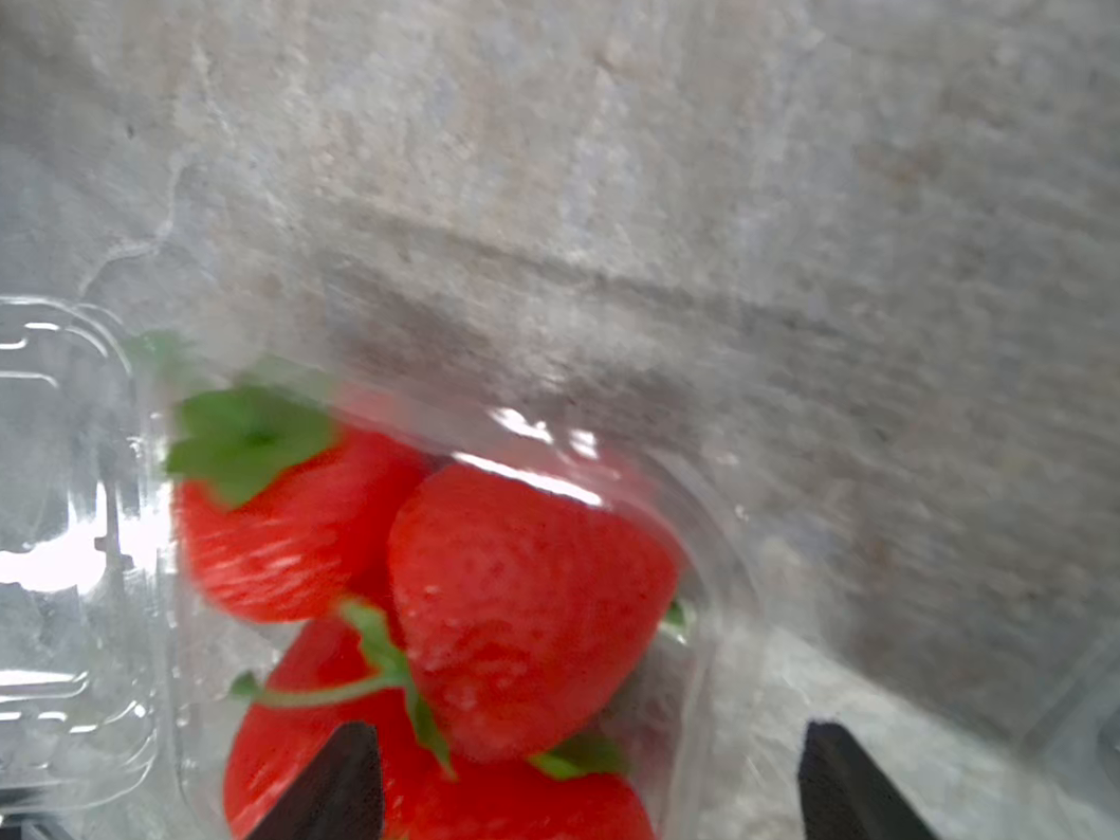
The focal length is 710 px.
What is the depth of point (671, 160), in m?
0.105
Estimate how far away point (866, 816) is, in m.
0.074
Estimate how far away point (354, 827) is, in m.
0.084
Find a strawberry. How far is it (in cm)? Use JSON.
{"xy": [531, 582], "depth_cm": 10.2}
